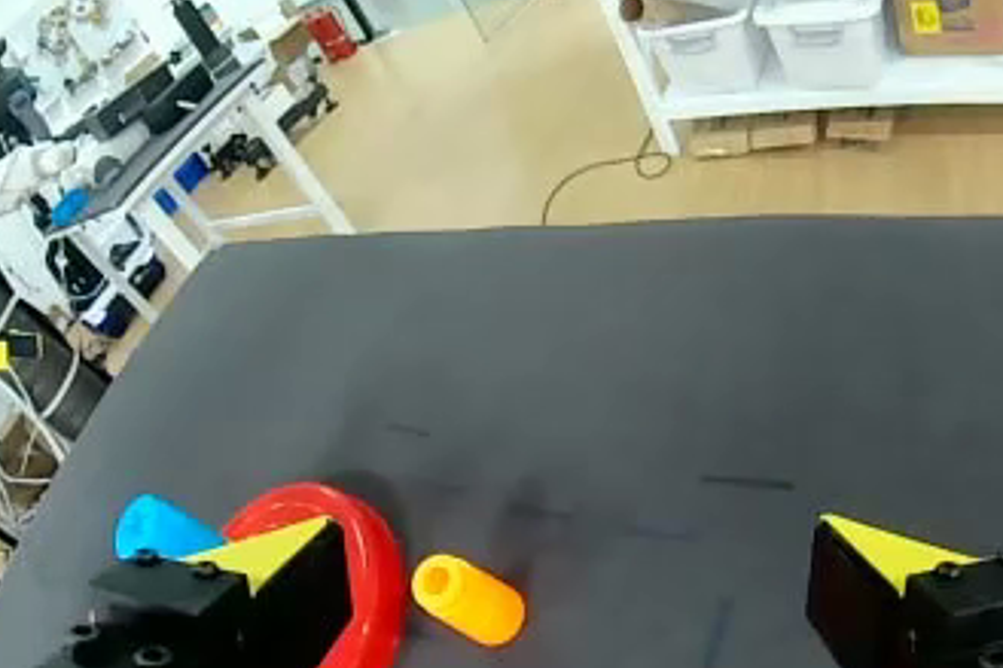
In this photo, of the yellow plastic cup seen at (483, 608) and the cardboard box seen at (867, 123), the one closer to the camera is the yellow plastic cup.
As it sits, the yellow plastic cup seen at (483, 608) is 53 millimeters tall.
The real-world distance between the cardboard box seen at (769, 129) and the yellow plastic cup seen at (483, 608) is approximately 1491 millimeters.
